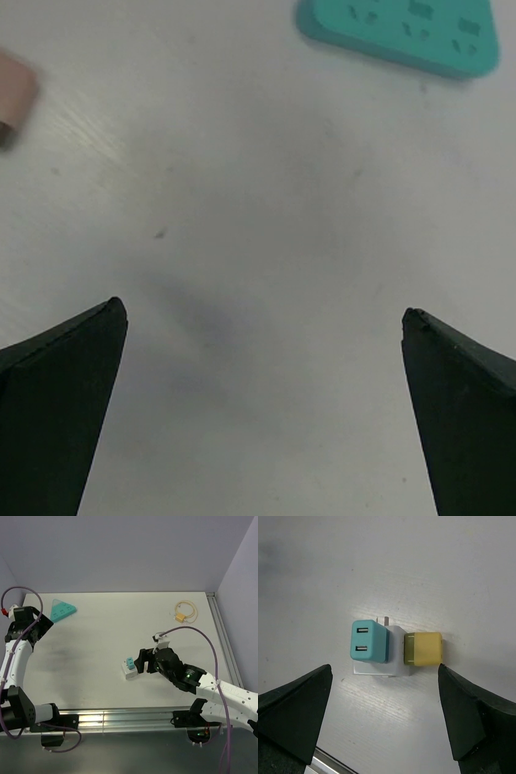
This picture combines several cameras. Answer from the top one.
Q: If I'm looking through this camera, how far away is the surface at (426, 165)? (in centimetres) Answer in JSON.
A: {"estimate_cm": 36.2}
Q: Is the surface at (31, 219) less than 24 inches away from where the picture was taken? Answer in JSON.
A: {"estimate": true}
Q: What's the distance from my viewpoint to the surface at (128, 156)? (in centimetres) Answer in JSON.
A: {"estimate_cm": 29.5}
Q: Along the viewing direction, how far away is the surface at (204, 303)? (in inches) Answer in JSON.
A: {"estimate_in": 12.5}
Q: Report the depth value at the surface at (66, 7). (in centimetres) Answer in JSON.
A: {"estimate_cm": 27.7}
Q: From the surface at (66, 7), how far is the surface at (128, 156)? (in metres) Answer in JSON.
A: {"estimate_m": 0.088}
